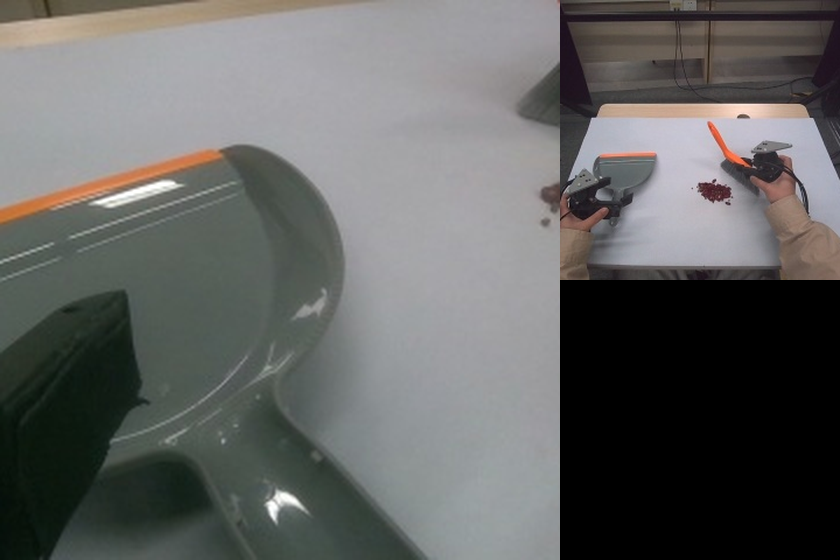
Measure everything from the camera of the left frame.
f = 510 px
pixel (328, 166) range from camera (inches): 10
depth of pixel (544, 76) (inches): 14
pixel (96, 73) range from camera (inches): 12
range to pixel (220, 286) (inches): 8
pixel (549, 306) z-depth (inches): 8
